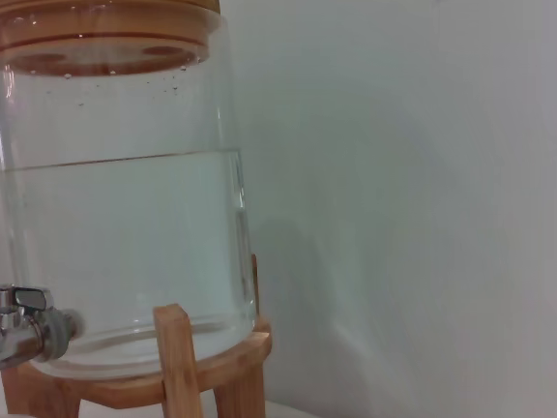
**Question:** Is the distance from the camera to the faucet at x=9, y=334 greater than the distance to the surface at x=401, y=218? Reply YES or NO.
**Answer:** NO

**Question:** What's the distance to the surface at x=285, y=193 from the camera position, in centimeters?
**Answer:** 48.9 cm

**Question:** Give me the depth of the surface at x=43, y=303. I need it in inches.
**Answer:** 11.2 in

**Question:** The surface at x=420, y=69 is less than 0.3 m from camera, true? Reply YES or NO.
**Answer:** NO

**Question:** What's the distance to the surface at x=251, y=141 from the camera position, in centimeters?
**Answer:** 50.3 cm

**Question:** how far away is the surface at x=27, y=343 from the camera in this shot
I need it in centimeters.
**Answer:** 32.4 cm

